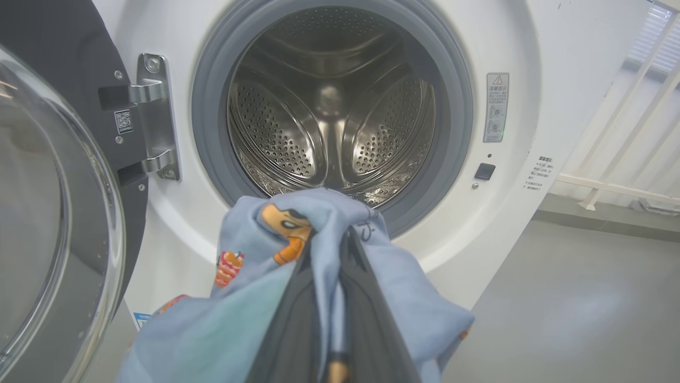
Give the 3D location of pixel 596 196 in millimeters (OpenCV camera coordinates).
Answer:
(1256, 68, 1218)

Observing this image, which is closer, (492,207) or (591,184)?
(492,207)

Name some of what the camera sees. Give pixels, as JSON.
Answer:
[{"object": "light-blue clothes", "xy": [414, 303]}, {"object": "washing machine door", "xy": [53, 213]}]

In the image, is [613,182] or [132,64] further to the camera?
[613,182]

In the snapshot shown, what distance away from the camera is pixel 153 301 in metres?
0.379

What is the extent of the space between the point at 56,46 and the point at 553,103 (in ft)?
1.469

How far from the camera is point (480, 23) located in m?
0.256

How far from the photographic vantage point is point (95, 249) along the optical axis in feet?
0.661

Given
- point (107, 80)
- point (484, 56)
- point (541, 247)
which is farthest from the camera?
point (541, 247)

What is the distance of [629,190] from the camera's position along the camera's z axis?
3.932ft

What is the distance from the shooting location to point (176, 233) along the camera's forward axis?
332 millimetres

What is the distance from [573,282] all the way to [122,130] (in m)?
1.255

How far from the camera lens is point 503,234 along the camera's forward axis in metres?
0.369

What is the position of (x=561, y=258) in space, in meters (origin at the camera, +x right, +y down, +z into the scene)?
(0.862, 0.297, 0.976)

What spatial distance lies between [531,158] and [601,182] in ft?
4.390

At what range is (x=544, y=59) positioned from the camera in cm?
26.1

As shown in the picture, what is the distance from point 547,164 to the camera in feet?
1.045

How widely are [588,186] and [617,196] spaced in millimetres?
177
